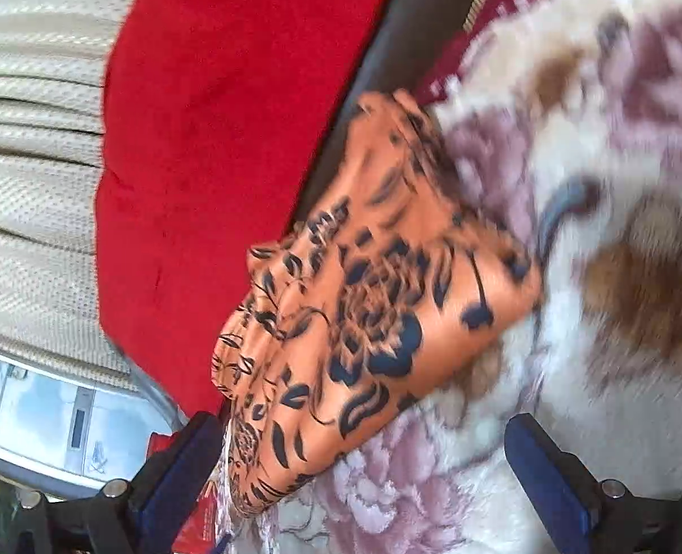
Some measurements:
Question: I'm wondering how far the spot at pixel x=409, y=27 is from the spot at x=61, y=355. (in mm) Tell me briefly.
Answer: About 1814 mm, straight-line.

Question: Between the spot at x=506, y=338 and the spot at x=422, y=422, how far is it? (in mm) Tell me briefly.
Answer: They're about 56 mm apart.

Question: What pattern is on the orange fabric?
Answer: It has a dark pattern of flowers and leaves.

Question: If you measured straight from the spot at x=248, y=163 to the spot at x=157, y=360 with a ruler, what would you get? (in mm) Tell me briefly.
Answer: Around 694 mm, point to point.

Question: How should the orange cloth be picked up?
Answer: Pinch a raised fold and lift gently

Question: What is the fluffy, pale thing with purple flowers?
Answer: A plush floral blanket or rug

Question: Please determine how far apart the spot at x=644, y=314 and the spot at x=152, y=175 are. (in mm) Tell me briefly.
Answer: They're about 709 mm apart.

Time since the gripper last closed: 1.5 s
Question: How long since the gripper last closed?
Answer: The gripper last closed 1.5 s ago.

